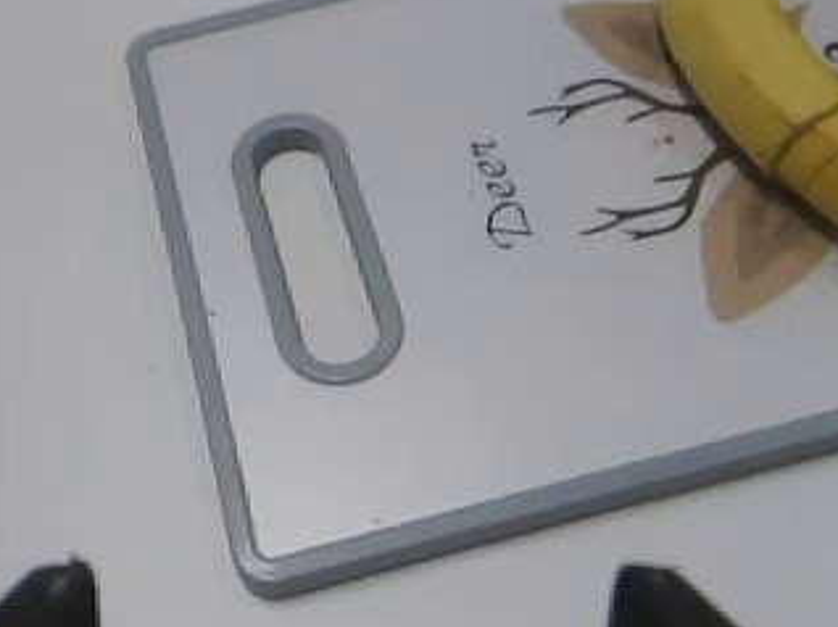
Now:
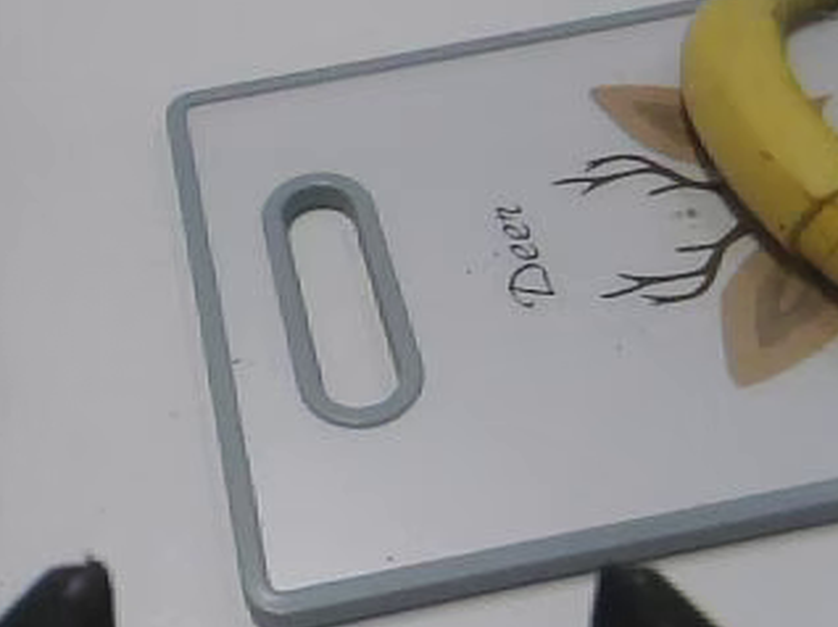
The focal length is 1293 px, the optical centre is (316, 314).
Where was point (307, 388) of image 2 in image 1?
[286, 346]
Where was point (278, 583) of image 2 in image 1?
[266, 549]
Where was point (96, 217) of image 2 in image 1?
[61, 170]
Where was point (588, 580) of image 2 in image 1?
[576, 528]
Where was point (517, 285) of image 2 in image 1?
[495, 226]
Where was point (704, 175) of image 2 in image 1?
[681, 97]
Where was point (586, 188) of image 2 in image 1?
[561, 117]
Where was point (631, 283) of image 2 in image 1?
[609, 217]
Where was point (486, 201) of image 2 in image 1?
[461, 137]
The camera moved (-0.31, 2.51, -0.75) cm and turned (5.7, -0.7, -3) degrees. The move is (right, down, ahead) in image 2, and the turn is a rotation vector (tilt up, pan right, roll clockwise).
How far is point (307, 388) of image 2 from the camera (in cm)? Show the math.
In image 1: (286, 346)
Lens distortion: small
With the camera's turn undone = (286, 346) rotated by (-5.7, 0.7, 3) degrees = (297, 474)
Disparity in y = 474 - 388 = 86 px
Pixels from centre = 474 - 314 = 160 px
Depth = (focal length * move down - pixels from centre * move ahead) / disparity = (1293 * 2.51 - 160 * (-0.75)) / 86 = (3245.43 - (-120)) / 86 = 3365.43 / 86 = 39.1 cm
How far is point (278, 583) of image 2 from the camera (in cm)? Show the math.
In image 1: (266, 549)
Lens distortion: small
With the camera's turn undone = (266, 549) rotated by (-5.7, 0.7, 3) degrees = (265, 682)
Disparity in y = 682 - 583 = 99 px
Pixels from centre = 682 - 314 = 368 px
Depth = (focal length * move down - pixels from centre * move ahead) / disparity = (1293 * 2.51 - 368 * (-0.75)) / 99 = (3245.43 - (-276)) / 99 = 3521.43 / 99 = 35.6 cm
